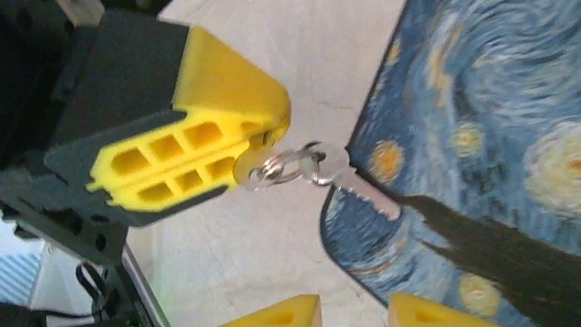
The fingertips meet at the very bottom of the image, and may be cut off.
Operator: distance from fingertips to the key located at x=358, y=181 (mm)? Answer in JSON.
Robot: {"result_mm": 54}
